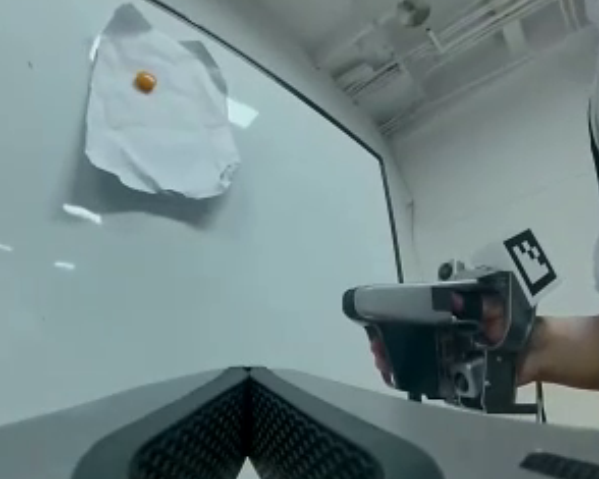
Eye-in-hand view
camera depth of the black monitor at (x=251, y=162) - no black monitor in view
depth of pixel (x=487, y=119) - 210.8 cm
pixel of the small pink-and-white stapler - not in this picture
depth of the paper at (x=161, y=131) - 34.7 cm
depth of pixel (x=324, y=296) - 50.0 cm
